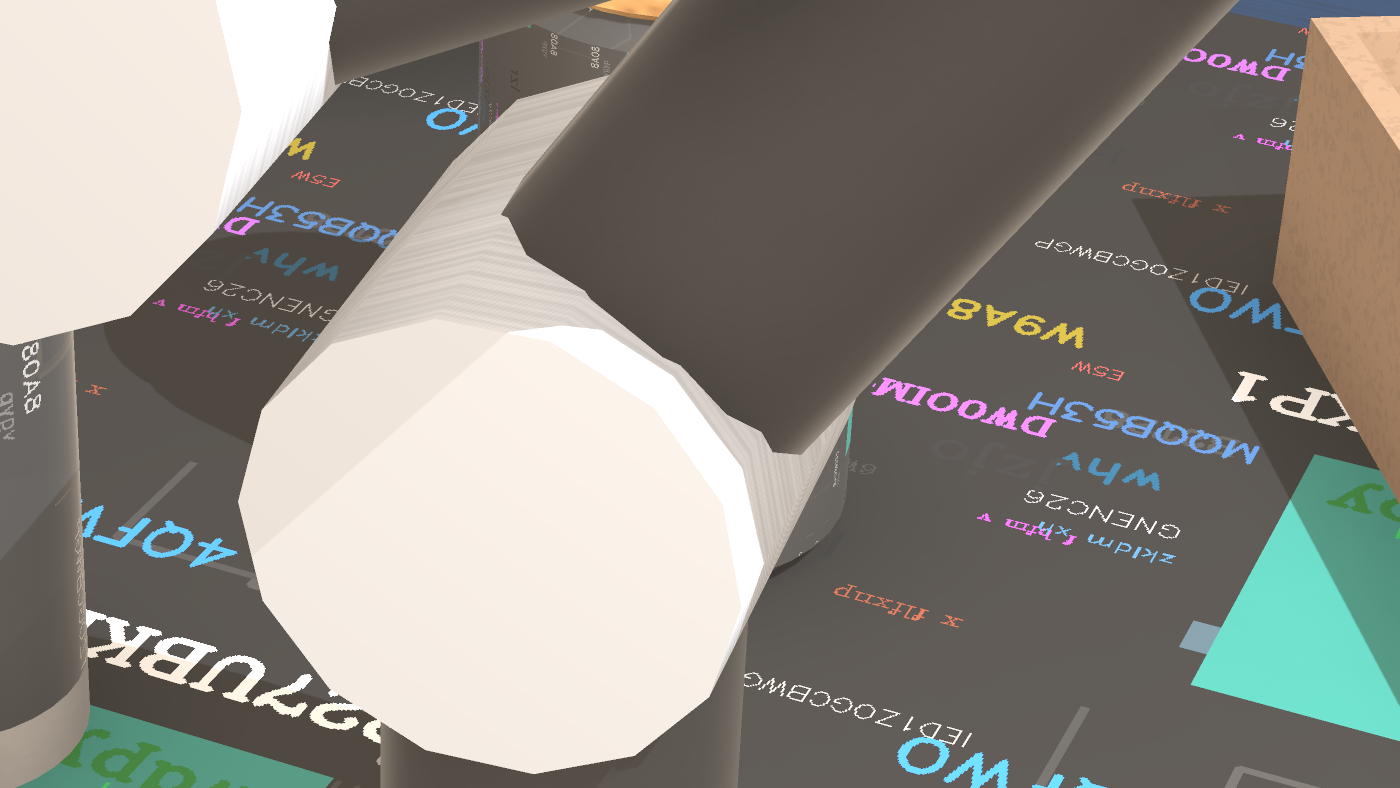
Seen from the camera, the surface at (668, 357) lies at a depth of 55.2 cm.
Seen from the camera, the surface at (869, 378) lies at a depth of 57.1 cm.
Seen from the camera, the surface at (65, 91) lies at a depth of 45.0 cm.
